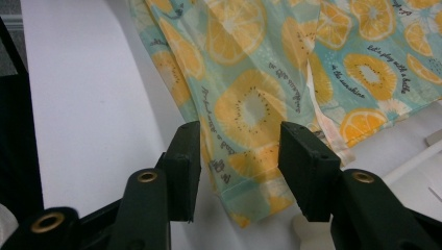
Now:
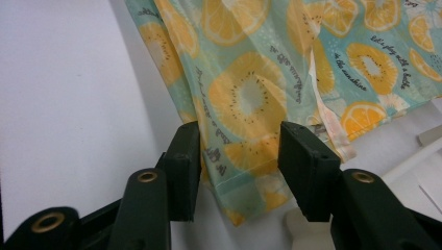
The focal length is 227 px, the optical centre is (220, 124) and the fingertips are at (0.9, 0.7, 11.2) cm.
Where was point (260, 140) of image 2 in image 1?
[264, 148]
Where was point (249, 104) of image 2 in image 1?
[253, 116]
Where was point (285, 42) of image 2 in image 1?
[282, 58]
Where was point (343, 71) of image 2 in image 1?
[341, 81]
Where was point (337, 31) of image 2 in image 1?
[332, 45]
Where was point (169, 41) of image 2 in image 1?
[177, 66]
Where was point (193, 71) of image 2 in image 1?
[198, 91]
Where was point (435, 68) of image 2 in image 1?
[434, 71]
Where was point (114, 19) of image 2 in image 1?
[129, 50]
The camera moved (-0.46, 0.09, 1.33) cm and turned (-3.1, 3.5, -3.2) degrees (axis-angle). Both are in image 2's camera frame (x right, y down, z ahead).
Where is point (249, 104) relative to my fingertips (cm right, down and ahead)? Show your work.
In image 1: (253, 116)
Lens distortion: small
With the camera's turn undone = (253, 116) rotated by (3.1, -3.5, 3.2) degrees = (240, 105)
Shift in x = 240 − 249 = -9 px, too small to triangulate
Depth ≈ 12.0 cm
Right of the camera = (x − centre x) × depth ÷ focal length = (249 − 220) × 12.0 ÷ 227 = 1.5 cm
Down from the camera = (y − centre y) × depth ÷ focal length = (104 − 124) × 12.0 ÷ 227 = -1.1 cm
Offset = (right, down, depth) − fingertips = (1.5, -1.1, 12.0) − (0.9, 0.7, 11.2) = (0.6, -1.8, 0.8) cm
Is that point where the fingertips would close? maybe
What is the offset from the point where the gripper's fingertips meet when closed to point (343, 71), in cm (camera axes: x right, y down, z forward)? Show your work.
In image 1: (341, 81)
Lens distortion: small
With the camera's turn undone = (341, 81) rotated by (3.1, -3.5, 3.2) degrees = (327, 76)
Shift in x = 327 − 343 = -16 px
Pixels from centre = 327 − 220 = 107 px
Depth = (focal length × move right − pixels from centre × move ahead) ÷ shift = (227 × (-0.46) − 107 × 1.33) ÷ (-16) = (-104.42 − 142.31) ÷ (-16) = -246.73 ÷ (-16) = 15.4 cm
Right of the camera = (x − centre x) × depth ÷ focal length = (343 − 220) × 15.4 ÷ 227 = 8.3 cm
Down from the camera = (y − centre y) × depth ÷ focal length = (71 − 124) × 15.4 ÷ 227 = -3.6 cm
Offset = (right, down, depth) − fingertips = (8.3, -3.6, 15.4) − (0.9, 0.7, 11.2) = (7.4, -4.3, 4.2) cm
Is that point where the fingertips would close? no
